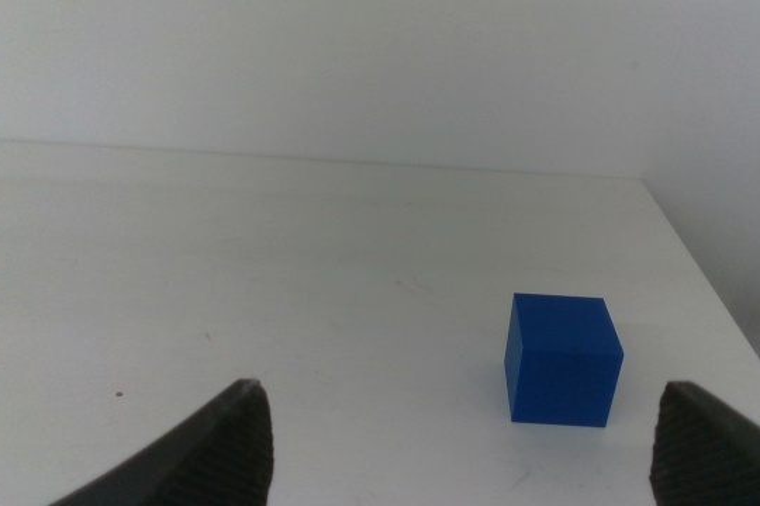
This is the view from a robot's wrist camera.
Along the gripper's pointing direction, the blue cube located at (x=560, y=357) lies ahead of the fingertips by 7 in.
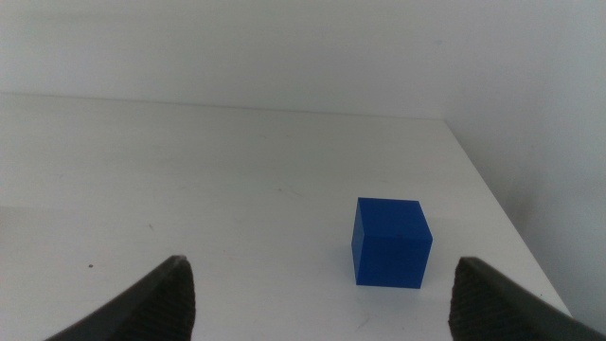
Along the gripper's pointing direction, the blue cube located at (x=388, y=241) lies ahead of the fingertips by 7 in.
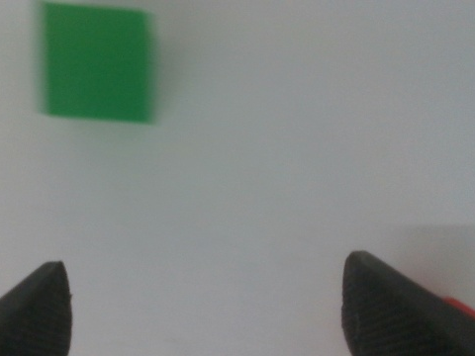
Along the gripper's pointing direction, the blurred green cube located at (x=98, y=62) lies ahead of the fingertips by 4 in.
